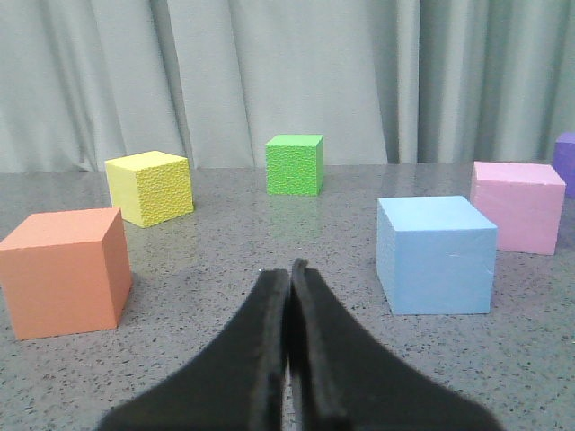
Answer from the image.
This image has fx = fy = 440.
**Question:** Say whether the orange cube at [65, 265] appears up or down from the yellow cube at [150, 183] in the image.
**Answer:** down

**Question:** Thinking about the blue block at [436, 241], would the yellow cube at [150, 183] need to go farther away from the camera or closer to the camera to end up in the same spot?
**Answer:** closer

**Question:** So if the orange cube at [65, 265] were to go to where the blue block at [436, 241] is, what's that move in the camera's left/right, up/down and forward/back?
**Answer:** 22.4 cm right, 1.3 cm up and 0.5 cm forward

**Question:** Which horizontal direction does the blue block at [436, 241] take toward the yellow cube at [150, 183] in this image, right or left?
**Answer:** left

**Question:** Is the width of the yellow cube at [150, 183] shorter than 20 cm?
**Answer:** yes

